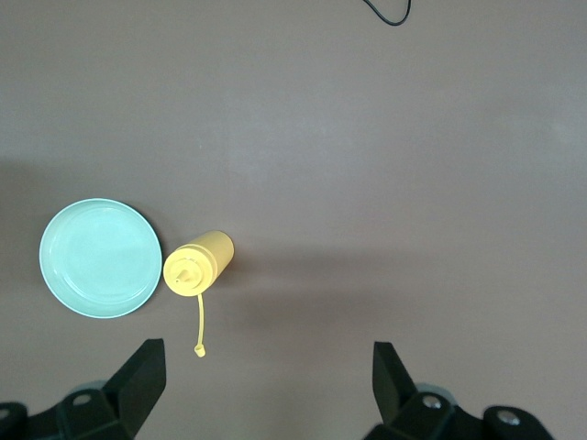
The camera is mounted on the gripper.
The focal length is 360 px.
What's the camera depth reading for the mint-green plate @ (101, 258) (mm)? A rough figure will do.
589 millimetres

Depth to the yellow squeeze bottle @ (199, 264), please. [mm] A rough figure will do.
429 millimetres

What is the depth value of the point at (49, 283) (mm)? A rough figure will do.
578 millimetres

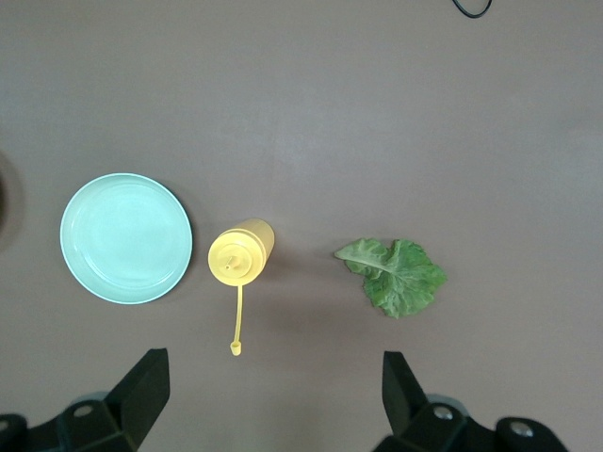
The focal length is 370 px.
What's the camera depth reading for the point at (64, 437) (mm)? A rough figure will do.
96 millimetres

Depth to the green lettuce leaf @ (395, 274), please. [mm] A rough figure will do.
553 millimetres

What is the depth value of the mint-green plate @ (125, 238) (mm)? A rough figure will do.
560 millimetres

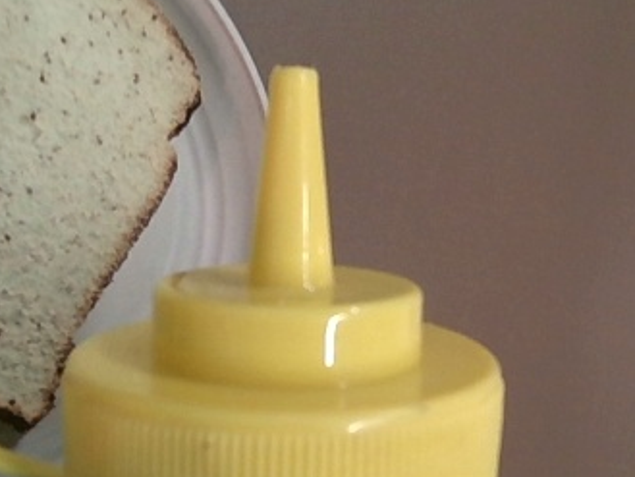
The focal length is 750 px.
What's the camera depth reading for the point at (610, 429) (mm)? A rough figure will do.
395 millimetres

Depth to the bottle @ (282, 472), please. [mm] A rough figure will do.
76 millimetres

What is the depth value of the point at (593, 452) (mm)? A rough figure will do.
385 millimetres

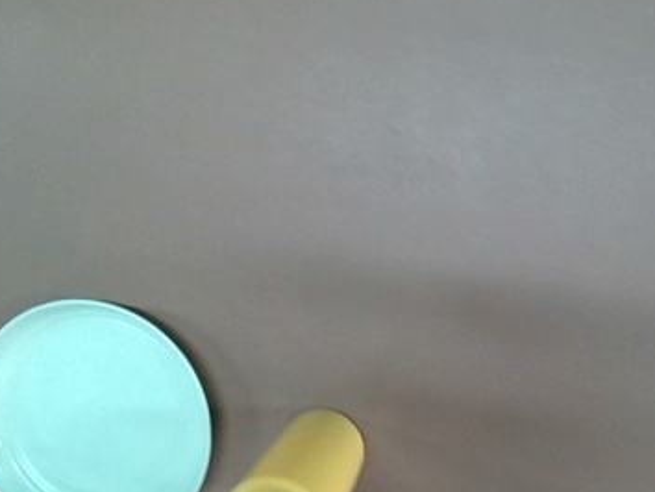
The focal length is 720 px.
What's the camera depth reading for the mint-green plate @ (91, 420) (mm)? A rough figure will do.
578 millimetres

Depth to the point at (163, 404), please. [mm] A rough figure will do.
564 millimetres

What is the depth value of the point at (395, 163) (mm)? A rough figure will do.
525 millimetres

